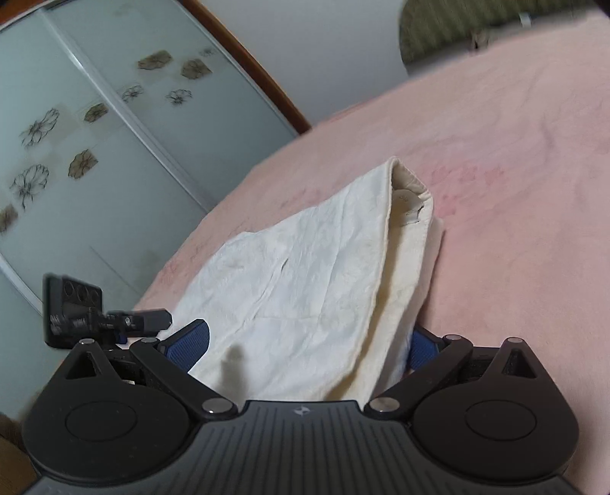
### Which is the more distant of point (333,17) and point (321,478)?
Point (333,17) sits farther back.

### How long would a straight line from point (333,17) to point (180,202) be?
Looks like 123.8 cm.

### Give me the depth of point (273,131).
I'd estimate 154.0 cm.

